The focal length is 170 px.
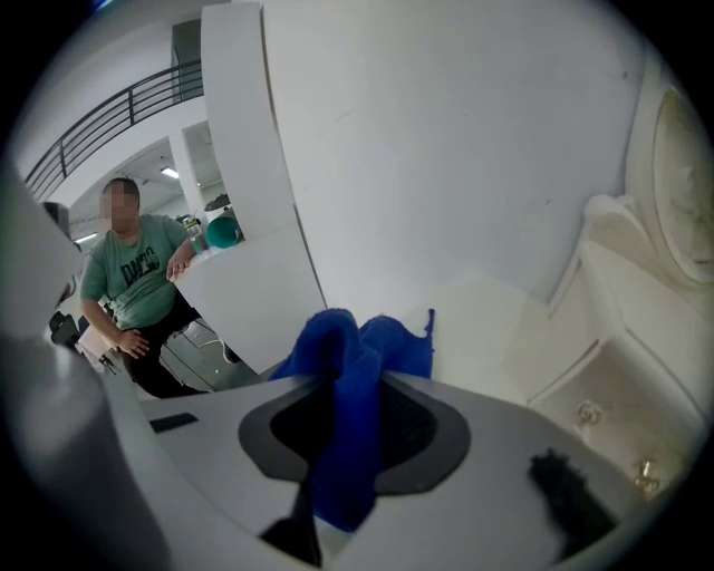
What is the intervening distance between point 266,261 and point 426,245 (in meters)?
0.699

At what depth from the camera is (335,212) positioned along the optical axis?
43.2 centimetres

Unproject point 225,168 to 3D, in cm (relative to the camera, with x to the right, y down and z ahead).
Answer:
(-49.3, -43.6, 44.1)

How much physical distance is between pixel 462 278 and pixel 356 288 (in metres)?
0.353

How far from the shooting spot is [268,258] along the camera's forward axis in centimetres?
70.0

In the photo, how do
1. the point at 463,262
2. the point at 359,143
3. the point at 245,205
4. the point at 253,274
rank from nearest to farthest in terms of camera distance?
1. the point at 463,262
2. the point at 359,143
3. the point at 245,205
4. the point at 253,274

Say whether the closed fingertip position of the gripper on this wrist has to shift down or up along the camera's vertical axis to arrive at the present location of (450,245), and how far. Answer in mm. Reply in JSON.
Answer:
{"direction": "up", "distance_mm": 112}

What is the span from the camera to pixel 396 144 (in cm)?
19.9

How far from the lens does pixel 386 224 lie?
11.71 inches

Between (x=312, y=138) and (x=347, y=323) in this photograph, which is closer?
(x=347, y=323)

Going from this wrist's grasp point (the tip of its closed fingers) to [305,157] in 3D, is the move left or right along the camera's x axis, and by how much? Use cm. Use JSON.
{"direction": "left", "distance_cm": 16.1}

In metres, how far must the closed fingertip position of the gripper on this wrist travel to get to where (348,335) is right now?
0.026

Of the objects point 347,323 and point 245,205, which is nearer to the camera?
point 347,323

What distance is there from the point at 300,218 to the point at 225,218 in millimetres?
317

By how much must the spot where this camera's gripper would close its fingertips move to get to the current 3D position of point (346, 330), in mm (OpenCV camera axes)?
(-1, -27, -9)

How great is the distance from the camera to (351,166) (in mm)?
294

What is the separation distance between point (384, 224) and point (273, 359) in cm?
105.4

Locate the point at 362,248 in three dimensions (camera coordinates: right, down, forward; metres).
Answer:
(0.004, -0.096, 0.400)

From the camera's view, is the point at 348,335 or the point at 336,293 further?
the point at 336,293

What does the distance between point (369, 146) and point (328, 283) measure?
1.960ft

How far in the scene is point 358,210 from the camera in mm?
344

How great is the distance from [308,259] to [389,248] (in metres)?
0.602

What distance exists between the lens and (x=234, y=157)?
44.1cm

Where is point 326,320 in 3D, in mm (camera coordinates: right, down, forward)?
(-20, 20, 97)

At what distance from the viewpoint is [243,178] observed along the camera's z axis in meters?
0.498

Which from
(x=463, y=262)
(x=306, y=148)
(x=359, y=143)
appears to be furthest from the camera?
(x=306, y=148)

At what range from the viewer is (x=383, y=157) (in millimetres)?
229
